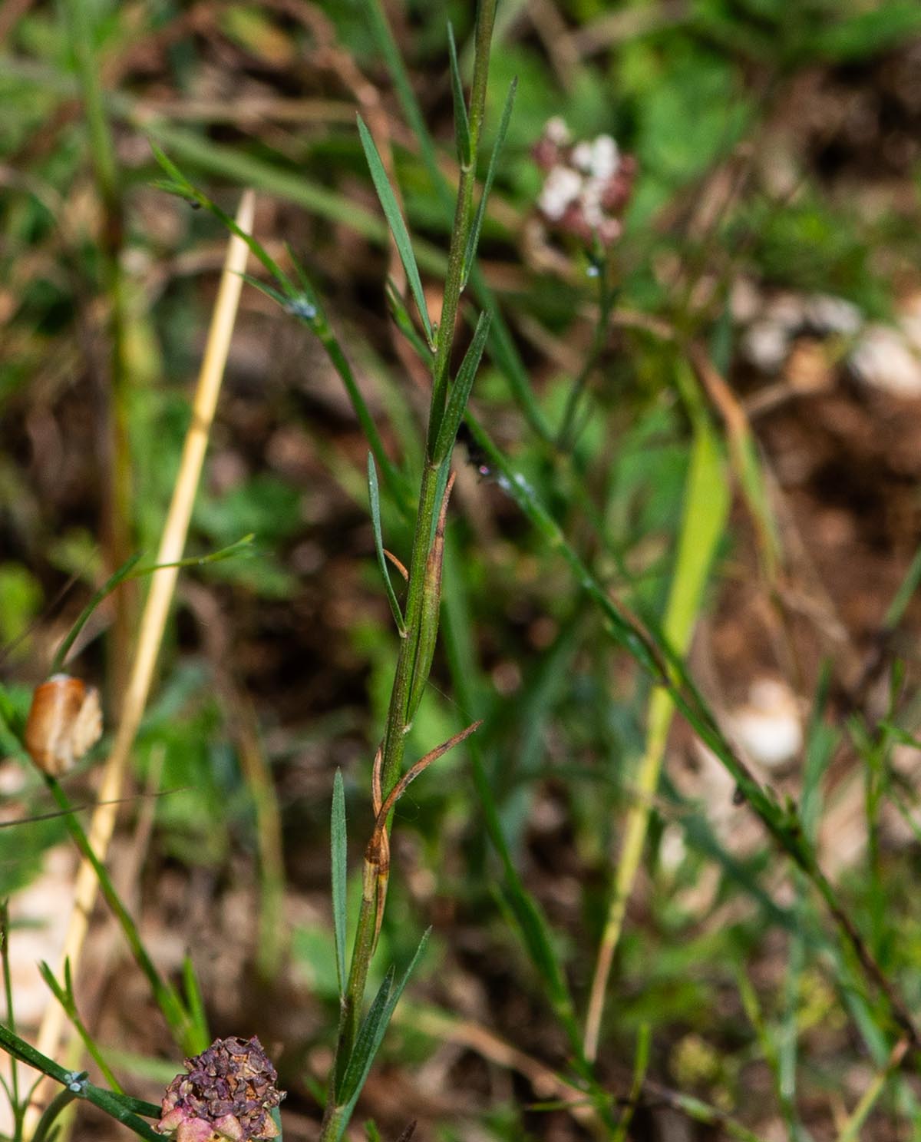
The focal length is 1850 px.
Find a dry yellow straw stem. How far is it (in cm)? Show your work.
Position in the image: (156, 609)
Edges: (26, 1130), (252, 197)
Span in pixels = √((252 − 26)² + (1130 − 197)²) = 960 px
Actual span ≈ 10.8 cm
Distance = focal length × actual span / span in pixels = 1850 × 10.8 / 960 = 20.8 cm
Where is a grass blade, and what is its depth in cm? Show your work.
Position in the image: (663, 707)
Edges: (590, 1054), (686, 382)
Span in pixels = √((686 − 590)² + (1054 − 382)²) = 679 px
Actual span ≈ 8.1 cm
Distance = focal length × actual span / span in pixels = 1850 × 8.1 / 679 = 22.1 cm
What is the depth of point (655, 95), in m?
0.310
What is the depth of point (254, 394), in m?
0.312
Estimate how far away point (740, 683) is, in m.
0.293
